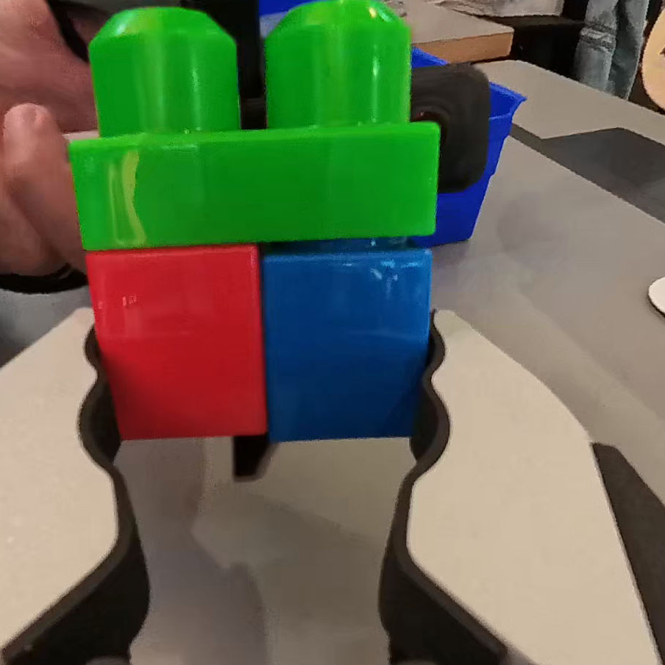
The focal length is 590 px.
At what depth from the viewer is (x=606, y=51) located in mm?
1297

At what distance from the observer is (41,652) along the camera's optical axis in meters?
0.058

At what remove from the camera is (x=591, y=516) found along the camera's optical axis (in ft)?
0.264

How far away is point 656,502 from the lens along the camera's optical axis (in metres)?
0.084

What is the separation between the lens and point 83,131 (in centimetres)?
19.2

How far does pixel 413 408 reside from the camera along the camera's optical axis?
4.62 inches

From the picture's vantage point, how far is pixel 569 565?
0.240ft

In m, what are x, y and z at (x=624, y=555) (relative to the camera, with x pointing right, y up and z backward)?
(0.035, -0.028, -0.075)

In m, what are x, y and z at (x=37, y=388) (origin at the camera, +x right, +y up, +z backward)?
(-0.050, -0.010, -0.094)

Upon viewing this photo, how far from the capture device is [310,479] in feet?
0.896

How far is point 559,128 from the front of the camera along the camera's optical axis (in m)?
0.658
